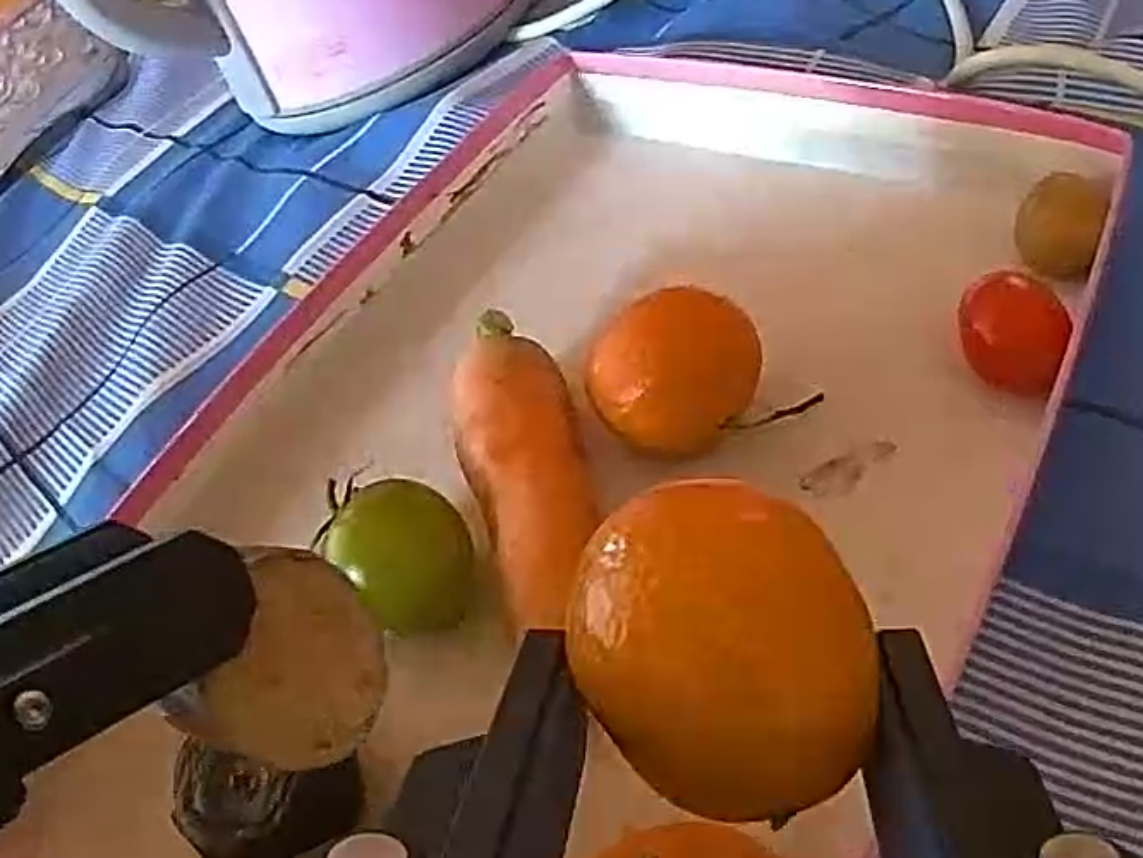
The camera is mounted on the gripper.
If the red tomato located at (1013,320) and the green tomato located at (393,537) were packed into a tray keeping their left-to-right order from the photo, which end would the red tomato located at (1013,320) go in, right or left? right
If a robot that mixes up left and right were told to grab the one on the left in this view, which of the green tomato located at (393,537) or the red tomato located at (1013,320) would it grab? the red tomato
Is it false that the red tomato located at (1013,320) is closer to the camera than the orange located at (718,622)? yes
